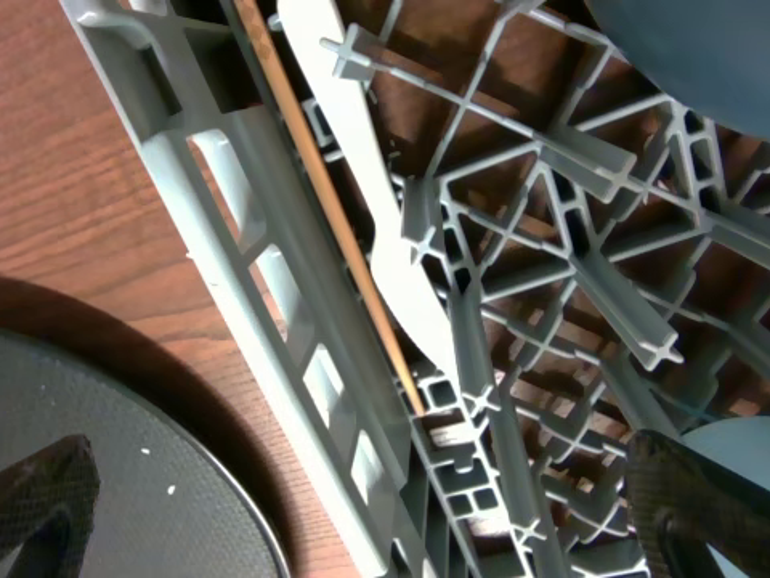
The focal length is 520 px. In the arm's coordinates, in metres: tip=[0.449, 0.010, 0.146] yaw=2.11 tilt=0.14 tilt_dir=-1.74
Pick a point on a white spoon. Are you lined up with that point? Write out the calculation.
White spoon: at (403, 284)
Where the gripper would land: (394, 270)
Gap right in the image ≈ 0.003 m
Gap up in the image ≈ -0.007 m
Image right, in the arm's axes = (cos(yaw), sin(yaw)) = (cos(2.11), sin(2.11)) = (-0.513, 0.858)
Image up, in the arm's axes = (-sin(yaw), cos(yaw)) = (-0.858, -0.513)
Move = gap right × image right + gap up × image up = 0.003 × (-0.513, 0.858) + (-0.007) × (-0.858, -0.513) = (0.004, 0.006) m
Target = tip + move = (0.449, 0.010) + (0.004, 0.006) = (0.453, 0.016) m
Distance to move = √(0.004² + 0.006²) = 0.007 m
Lined up (within 0.02 m)? 0.007 < 0.02, so yes
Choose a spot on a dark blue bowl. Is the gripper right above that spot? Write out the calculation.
Dark blue bowl: at (751, 65)
Where the gripper would land: (394, 270)
Gap right in the image ≈ 0.087 m
Gap up in the image ≈ 0.074 m
Image right, in the arm's axes = (cos(yaw), sin(yaw)) = (cos(2.11), sin(2.11)) = (-0.513, 0.858)
Image up, in the arm's axes = (-sin(yaw), cos(yaw)) = (-0.858, -0.513)
Move = gap right × image right + gap up × image up = 0.087 × (-0.513, 0.858) + 0.074 × (-0.858, -0.513) = (-0.108, 0.037) m
Target = tip + move = (0.449, 0.010) + (-0.108, 0.037) = (0.341, 0.047) m
Distance to move = √((-0.108)² + 0.037²) = 0.114 m
Lined up (within 0.02 m)? 0.114 ≥ 0.02, so no
